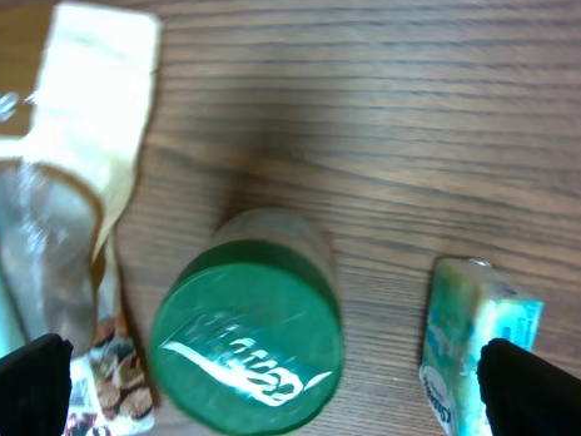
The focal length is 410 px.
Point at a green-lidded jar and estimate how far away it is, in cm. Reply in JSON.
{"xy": [248, 350], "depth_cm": 11.9}
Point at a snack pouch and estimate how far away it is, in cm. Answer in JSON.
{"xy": [29, 74], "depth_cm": 16.9}
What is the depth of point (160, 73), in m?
0.198
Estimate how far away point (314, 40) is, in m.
0.191
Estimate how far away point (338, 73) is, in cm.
19.3
